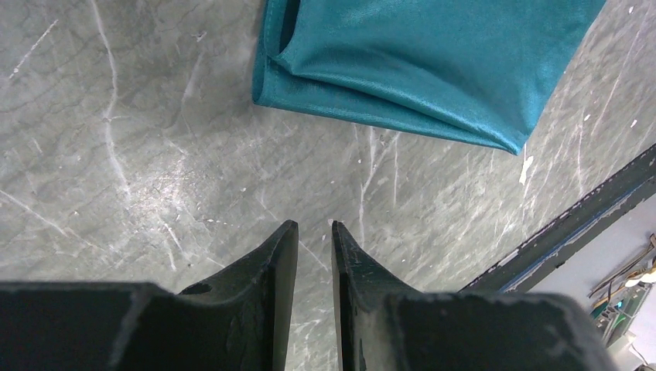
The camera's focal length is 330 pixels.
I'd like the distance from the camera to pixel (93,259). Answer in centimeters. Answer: about 17.6 cm
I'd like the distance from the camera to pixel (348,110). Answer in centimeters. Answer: about 19.0 cm
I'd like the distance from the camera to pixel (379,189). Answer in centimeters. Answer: about 24.7 cm
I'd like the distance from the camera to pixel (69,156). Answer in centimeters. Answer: about 14.9 cm
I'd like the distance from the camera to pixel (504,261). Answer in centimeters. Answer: about 40.2 cm
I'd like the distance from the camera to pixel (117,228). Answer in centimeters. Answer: about 17.4 cm
